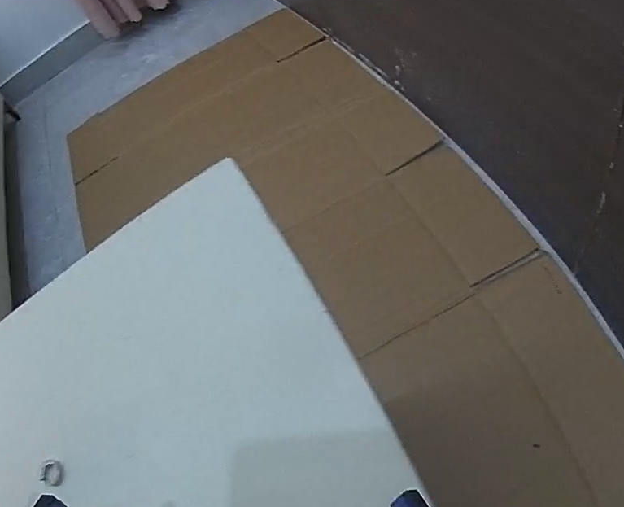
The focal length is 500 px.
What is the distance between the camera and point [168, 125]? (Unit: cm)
109.5

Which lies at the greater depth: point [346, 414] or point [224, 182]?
point [224, 182]

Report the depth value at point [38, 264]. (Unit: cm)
97.9

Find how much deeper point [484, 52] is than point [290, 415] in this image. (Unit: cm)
40.6

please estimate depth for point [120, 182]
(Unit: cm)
103.6

